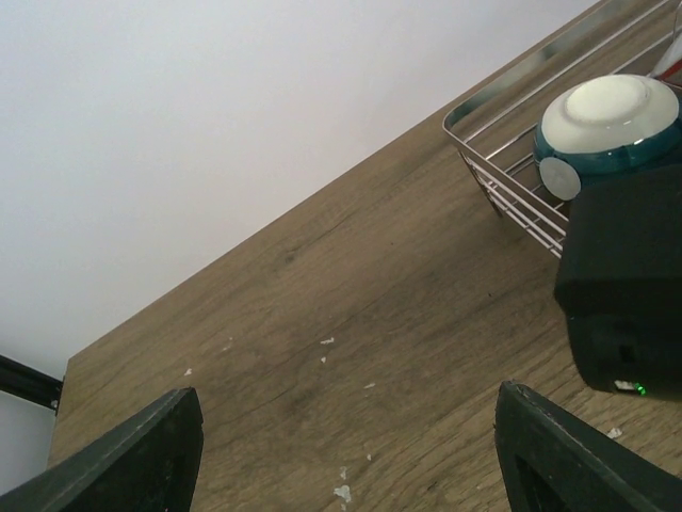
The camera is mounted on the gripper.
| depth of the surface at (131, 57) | 0.419 meters |
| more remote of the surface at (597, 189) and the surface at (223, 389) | the surface at (223, 389) |
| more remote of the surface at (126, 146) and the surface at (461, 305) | the surface at (126, 146) |
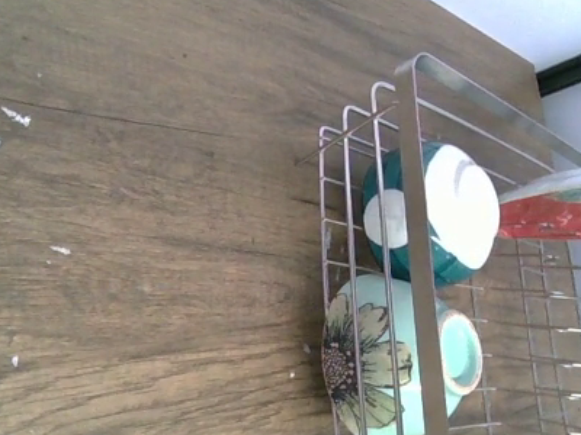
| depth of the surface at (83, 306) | 0.282 meters |
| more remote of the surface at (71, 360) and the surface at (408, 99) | the surface at (408, 99) |
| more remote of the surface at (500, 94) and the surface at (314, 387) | the surface at (500, 94) |
